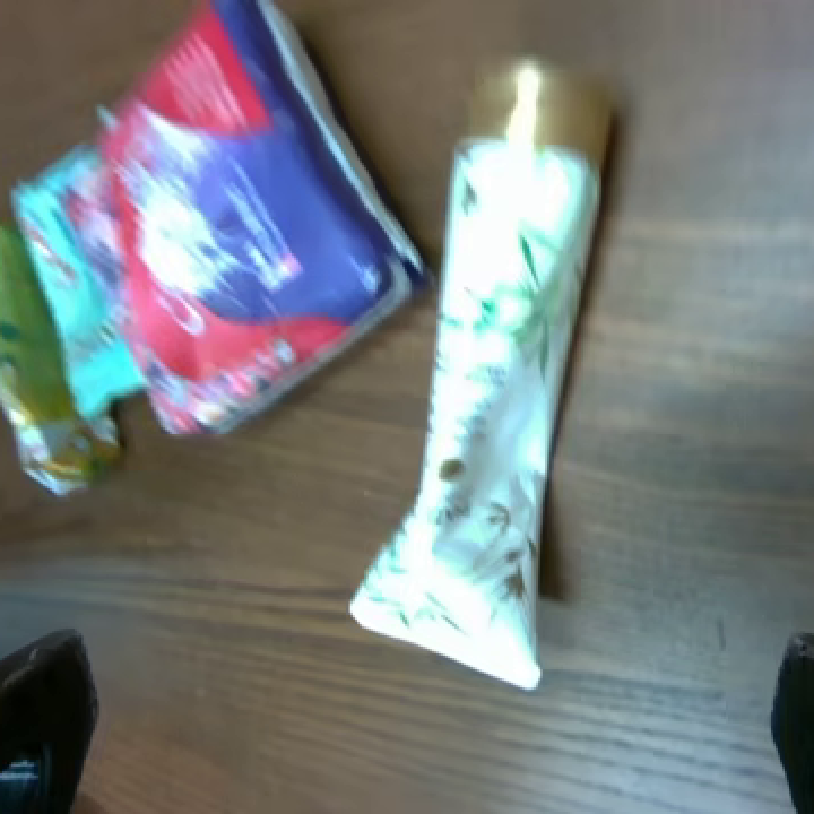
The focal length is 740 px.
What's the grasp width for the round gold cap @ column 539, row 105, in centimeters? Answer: About 2.6 cm.
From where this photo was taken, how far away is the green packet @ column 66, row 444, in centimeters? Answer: Close to 36.8 cm.
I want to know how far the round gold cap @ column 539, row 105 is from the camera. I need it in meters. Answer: Roughly 0.227 m from the viewpoint.
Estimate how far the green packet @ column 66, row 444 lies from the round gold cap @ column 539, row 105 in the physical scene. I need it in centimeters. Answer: Around 28.2 cm, point to point.
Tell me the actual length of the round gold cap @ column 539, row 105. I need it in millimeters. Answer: close to 45 mm
